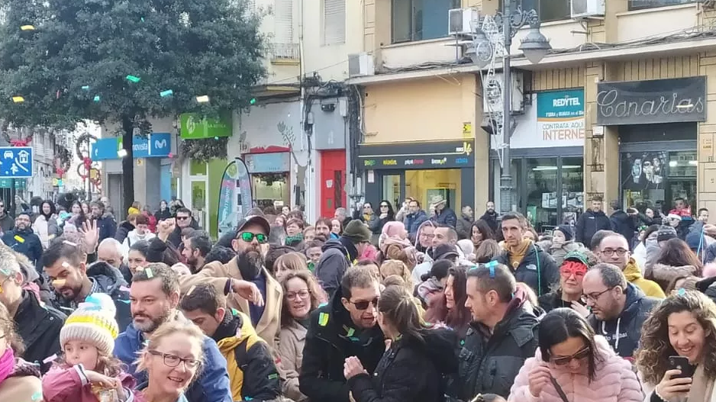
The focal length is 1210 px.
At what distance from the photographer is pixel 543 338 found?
568cm

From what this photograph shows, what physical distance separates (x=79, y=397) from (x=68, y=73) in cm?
2637

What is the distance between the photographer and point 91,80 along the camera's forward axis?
1186 inches

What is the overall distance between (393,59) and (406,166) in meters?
2.76

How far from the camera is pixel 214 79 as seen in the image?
31.2 metres

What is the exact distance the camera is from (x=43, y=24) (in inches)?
1204

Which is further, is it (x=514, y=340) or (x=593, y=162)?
(x=593, y=162)

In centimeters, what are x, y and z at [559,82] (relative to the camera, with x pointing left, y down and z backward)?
(-428, -253, -2622)

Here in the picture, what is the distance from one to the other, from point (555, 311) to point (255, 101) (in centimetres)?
2799

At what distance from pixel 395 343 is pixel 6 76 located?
27.0m

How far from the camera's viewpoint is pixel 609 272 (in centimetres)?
727

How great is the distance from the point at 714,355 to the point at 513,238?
4.89 metres

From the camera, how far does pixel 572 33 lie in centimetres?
2560

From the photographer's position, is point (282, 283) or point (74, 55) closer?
point (282, 283)

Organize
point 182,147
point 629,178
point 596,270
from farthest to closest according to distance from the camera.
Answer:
point 182,147 > point 629,178 > point 596,270

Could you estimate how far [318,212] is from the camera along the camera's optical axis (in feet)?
105

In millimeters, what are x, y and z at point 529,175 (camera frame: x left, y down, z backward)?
(-3740, -545, -26838)

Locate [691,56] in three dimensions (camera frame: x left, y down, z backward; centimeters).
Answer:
(-637, -276, -2382)

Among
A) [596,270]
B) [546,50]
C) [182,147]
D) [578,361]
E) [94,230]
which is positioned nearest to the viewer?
[578,361]

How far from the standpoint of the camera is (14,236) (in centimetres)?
1525

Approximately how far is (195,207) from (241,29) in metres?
7.38

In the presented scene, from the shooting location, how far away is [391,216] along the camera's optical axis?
2415 centimetres

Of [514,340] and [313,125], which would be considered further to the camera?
[313,125]
